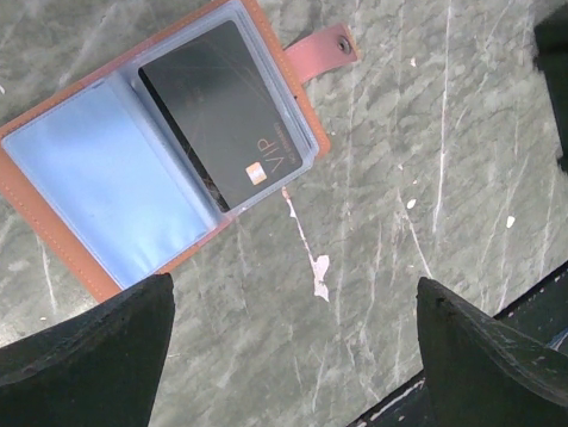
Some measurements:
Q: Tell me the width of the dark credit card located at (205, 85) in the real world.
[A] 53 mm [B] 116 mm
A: A
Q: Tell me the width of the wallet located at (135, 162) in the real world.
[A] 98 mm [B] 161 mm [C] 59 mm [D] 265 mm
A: A
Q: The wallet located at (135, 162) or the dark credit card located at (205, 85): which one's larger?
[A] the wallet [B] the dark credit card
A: A
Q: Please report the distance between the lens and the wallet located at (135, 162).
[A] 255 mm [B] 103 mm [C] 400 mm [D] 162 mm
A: A
